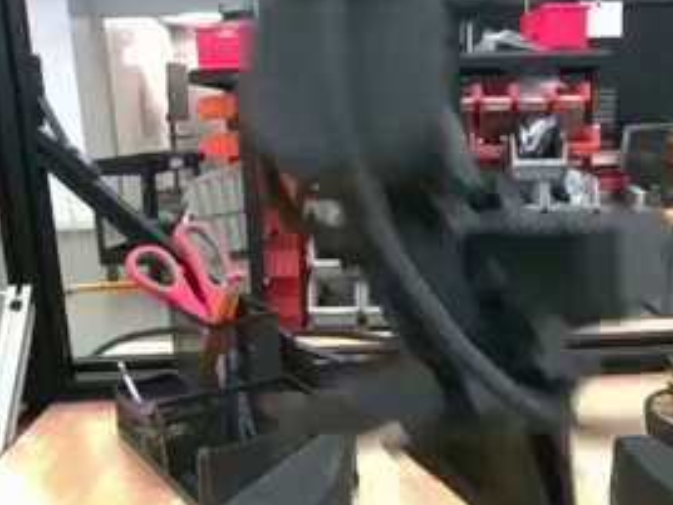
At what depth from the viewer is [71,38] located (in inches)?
206.94

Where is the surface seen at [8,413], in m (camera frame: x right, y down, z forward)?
(-0.256, 0.127, 0.650)

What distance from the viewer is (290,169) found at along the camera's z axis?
24.4cm

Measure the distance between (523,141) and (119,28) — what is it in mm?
3643

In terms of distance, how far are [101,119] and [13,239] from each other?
4.803 m

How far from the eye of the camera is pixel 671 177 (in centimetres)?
268.9

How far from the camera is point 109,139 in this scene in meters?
5.309

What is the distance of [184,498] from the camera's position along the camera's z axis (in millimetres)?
533

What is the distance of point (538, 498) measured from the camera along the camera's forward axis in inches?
11.51

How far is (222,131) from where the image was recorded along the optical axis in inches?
108.34

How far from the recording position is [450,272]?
0.282 metres

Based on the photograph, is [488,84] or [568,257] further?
[488,84]

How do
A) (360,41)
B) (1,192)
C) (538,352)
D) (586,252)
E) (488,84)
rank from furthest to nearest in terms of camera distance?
1. (488,84)
2. (1,192)
3. (538,352)
4. (586,252)
5. (360,41)

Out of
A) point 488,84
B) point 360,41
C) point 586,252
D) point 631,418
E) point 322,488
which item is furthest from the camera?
point 488,84

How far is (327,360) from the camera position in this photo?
73.1 centimetres

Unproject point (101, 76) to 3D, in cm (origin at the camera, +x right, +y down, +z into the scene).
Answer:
(-143.5, -107.3, 527.2)

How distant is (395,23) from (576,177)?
215.6 centimetres

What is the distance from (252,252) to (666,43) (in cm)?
346.5

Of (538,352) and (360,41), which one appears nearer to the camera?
(360,41)

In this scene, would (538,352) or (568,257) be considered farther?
(538,352)

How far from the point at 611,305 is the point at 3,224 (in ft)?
1.874

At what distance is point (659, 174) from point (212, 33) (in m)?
1.584

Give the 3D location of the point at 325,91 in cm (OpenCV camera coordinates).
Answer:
(-0.3, -4.5, 23.7)
